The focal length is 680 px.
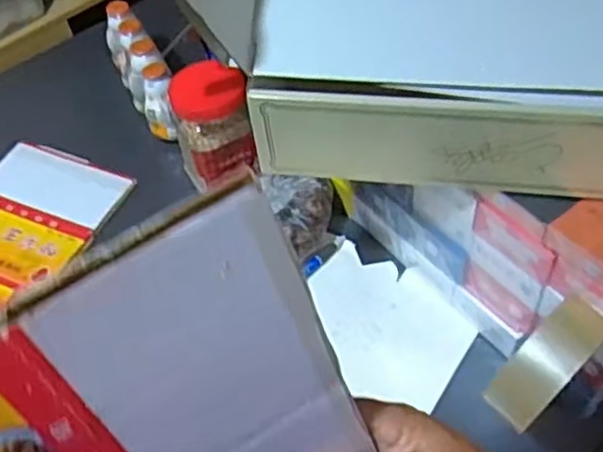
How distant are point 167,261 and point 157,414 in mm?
75

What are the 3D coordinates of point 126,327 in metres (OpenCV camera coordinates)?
(-0.066, 0.038, 0.256)

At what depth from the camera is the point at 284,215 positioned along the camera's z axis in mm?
836

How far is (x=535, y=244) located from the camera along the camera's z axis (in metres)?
0.625

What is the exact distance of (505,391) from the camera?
22.94 inches

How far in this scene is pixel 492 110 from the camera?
56.4 cm

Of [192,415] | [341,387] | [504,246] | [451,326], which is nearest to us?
[192,415]

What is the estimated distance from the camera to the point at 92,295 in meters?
0.246

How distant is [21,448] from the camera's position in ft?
0.865

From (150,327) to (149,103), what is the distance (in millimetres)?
742

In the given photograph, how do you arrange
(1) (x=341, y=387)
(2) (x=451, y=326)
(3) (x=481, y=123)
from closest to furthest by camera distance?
(1) (x=341, y=387)
(3) (x=481, y=123)
(2) (x=451, y=326)

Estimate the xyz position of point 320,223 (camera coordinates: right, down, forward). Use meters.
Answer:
(0.023, -0.002, 0.832)

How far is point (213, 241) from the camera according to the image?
261mm

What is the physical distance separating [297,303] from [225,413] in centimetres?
6.3

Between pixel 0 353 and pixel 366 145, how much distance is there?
1.432 ft

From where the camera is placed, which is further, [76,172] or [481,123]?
[76,172]

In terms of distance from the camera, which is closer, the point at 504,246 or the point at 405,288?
the point at 504,246

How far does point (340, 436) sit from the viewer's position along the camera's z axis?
34.8 cm

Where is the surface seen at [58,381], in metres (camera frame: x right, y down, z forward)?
(-0.093, 0.060, 0.258)

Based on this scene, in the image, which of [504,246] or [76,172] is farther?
[76,172]

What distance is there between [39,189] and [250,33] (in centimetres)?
50.3

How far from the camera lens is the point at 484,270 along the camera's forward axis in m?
0.709

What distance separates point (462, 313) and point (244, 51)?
0.389 metres
